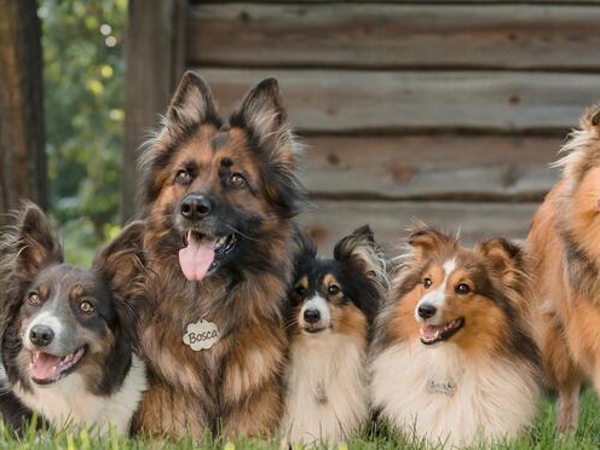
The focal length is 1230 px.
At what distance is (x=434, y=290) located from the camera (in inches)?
208

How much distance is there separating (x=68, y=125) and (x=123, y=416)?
15.6 metres

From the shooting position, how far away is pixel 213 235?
5156 millimetres

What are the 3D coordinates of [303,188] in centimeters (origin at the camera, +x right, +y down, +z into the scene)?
(1, -17, 565)

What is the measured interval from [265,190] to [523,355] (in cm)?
133

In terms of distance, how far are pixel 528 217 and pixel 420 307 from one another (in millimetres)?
3872

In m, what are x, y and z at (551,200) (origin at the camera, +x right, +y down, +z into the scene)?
(1.19, -0.12, 5.90)

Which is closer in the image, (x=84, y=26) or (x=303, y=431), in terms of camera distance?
(x=303, y=431)

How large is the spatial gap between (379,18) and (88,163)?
8060 millimetres

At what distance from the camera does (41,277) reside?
523 cm

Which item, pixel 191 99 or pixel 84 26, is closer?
pixel 191 99

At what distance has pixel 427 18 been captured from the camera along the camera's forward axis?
8771 millimetres

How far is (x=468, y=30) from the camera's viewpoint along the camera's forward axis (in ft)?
28.8

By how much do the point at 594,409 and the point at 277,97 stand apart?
262 centimetres

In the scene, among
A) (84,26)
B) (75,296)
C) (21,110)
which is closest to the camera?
(75,296)

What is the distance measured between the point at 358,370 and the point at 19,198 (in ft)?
10.9

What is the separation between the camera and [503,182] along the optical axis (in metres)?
8.78

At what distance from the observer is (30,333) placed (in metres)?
4.85

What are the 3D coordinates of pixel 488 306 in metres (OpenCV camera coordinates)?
(0.81, 0.35, 5.32)

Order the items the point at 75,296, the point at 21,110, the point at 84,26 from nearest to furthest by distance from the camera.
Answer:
the point at 75,296
the point at 21,110
the point at 84,26

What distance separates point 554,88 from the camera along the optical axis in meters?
8.77

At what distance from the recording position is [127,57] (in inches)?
336
